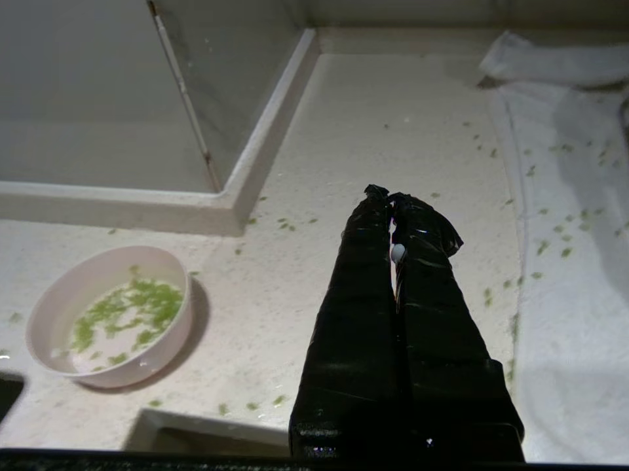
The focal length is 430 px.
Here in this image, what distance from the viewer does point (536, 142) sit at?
0.486 metres

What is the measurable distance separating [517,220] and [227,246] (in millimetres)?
289

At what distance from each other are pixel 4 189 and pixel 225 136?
24.4 cm

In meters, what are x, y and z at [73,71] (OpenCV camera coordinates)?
(-0.188, -0.129, 0.351)

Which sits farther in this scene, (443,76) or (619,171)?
(443,76)

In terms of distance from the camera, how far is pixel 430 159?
0.492 m

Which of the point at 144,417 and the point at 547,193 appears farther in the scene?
the point at 547,193

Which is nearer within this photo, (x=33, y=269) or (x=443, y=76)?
(x=33, y=269)

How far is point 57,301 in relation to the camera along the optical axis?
0.358 meters

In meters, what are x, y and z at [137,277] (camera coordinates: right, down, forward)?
(-0.154, 0.037, 0.389)

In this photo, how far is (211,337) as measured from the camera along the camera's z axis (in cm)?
36.2

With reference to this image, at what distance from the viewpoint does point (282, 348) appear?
347 mm

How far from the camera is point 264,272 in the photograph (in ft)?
1.325

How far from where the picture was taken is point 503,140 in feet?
1.643

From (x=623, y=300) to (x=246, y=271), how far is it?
328 millimetres

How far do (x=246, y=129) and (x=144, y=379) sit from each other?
0.268 meters

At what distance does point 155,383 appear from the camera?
13.38 inches
